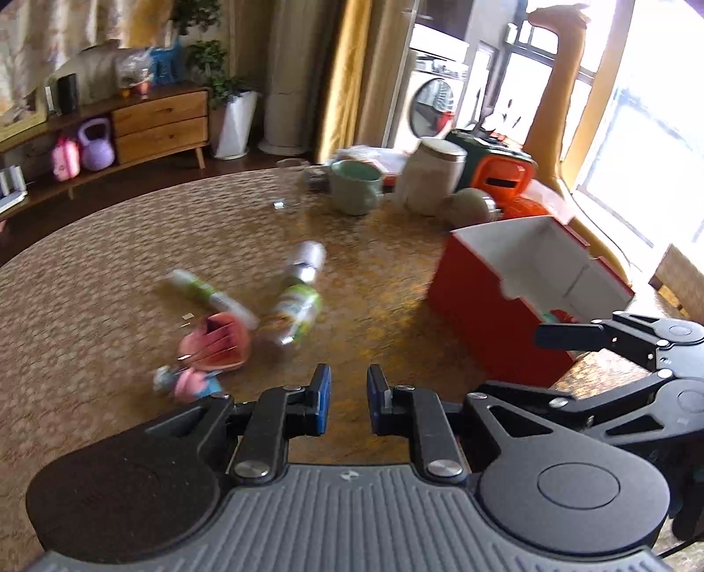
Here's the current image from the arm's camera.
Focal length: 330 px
Please tell me the depth of the spot at pixel x=454, y=360 as seen from the camera. Use millimeters.

370 millimetres

For the spot at pixel x=469, y=314 and the spot at pixel x=274, y=434, whose distance to the camera is larger?

the spot at pixel x=469, y=314

Which of the spot at pixel x=185, y=489 and the spot at pixel x=338, y=328 is at the front, depth-wise?

the spot at pixel x=185, y=489

